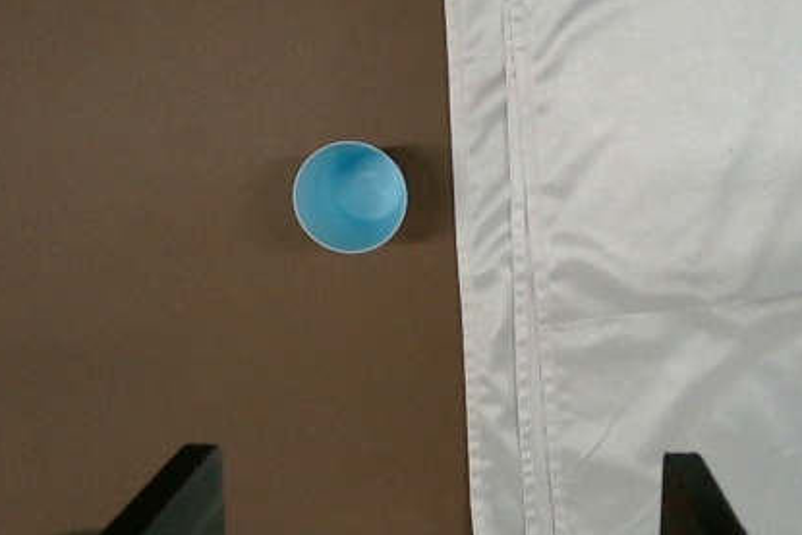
true width of the blue cup at pixel (350, 190) (cm):
9
distance from camera to the blue cup at pixel (350, 190) (cm):
59
the cloth at pixel (779, 64) z-depth (cm):
58
